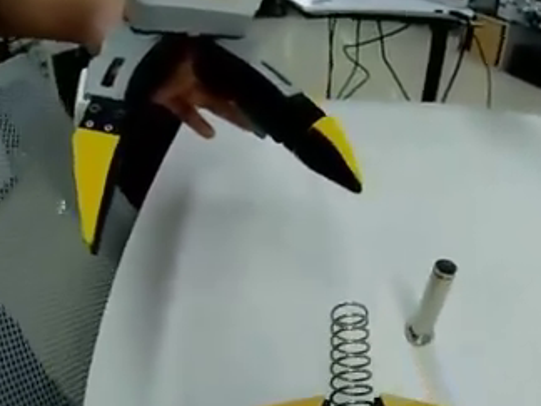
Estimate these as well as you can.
Estimate depth: the point at (293,233). (in centimeters) Roughly is fine.
26
Is the point at (471,346) more than 30 centimetres from where the picture was taken? True or false?
false
please estimate depth for the point at (109,35)
(in centimeters) Roughly is fine.
17
How far does the point at (134,355) lie from the point of view of this shot (centimeters)? Roughly is fine.
18
